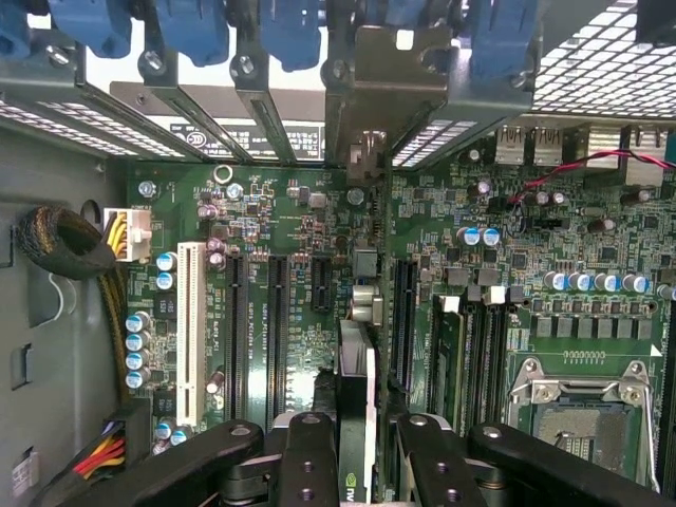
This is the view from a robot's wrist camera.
The 3D distance between the silvery metal end bracket near (376,99) and the empty silver processor socket near (578,417) comes to 20.0cm.
The gpu near (356,411) lies at roughly 12.8cm from the camera.
The estimated depth of the silvery metal end bracket near (376,99) from the camera is 10.2cm.
The camera is separated from the green motherboard near (275,211) by 20.2cm.
The distance from the camera to point (147,278) is 20.1cm.
For point (276,219) versus point (50,174), closer to the camera is point (50,174).
The estimated depth of the empty silver processor socket near (578,417) from the camera is 21.2cm.
Point (405,48) has a depth from the camera of 9.1cm.
